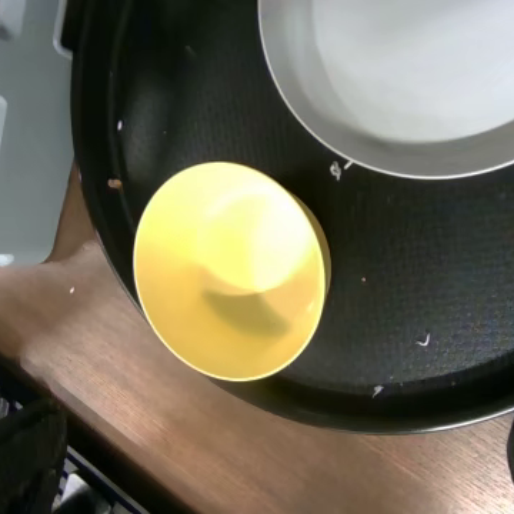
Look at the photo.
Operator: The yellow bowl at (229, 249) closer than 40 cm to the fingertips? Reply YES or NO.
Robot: YES
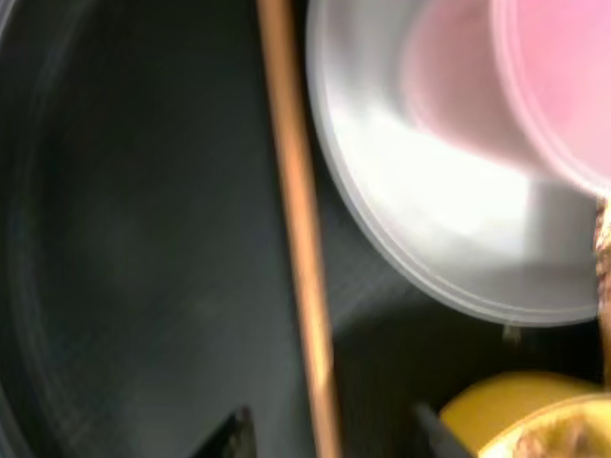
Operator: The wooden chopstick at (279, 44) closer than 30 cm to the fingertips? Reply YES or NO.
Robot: YES
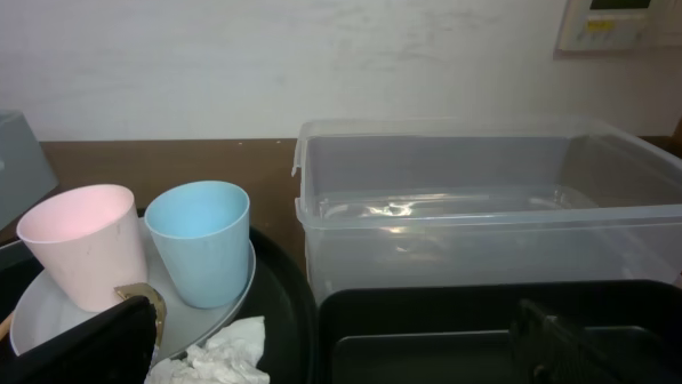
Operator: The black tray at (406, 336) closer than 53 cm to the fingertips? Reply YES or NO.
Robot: YES
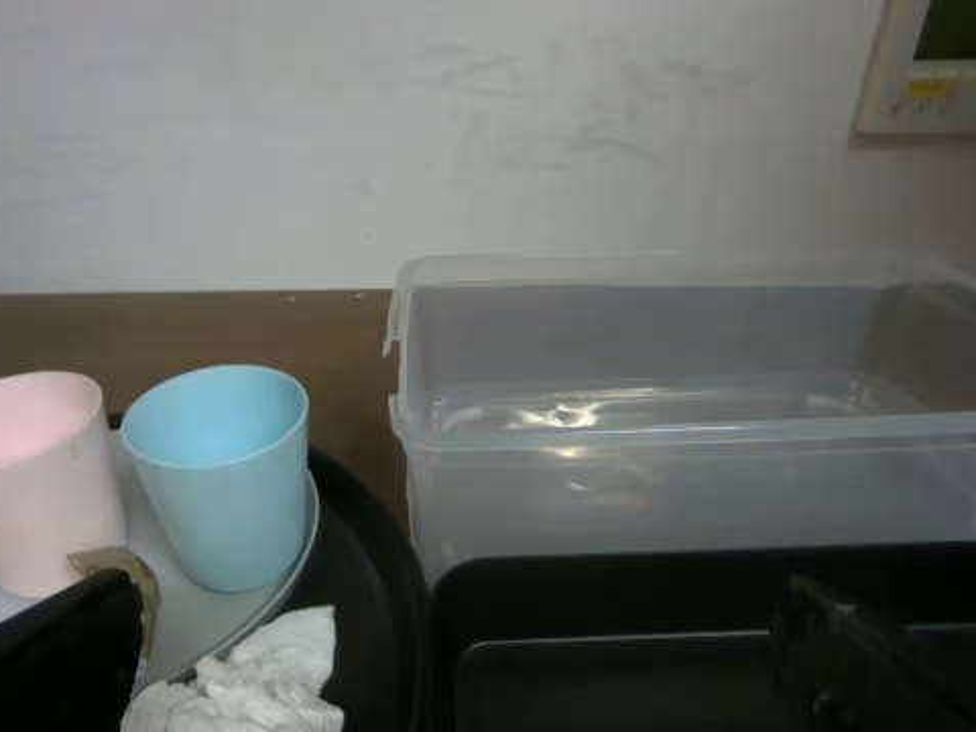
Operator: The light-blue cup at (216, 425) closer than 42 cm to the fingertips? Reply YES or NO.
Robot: YES
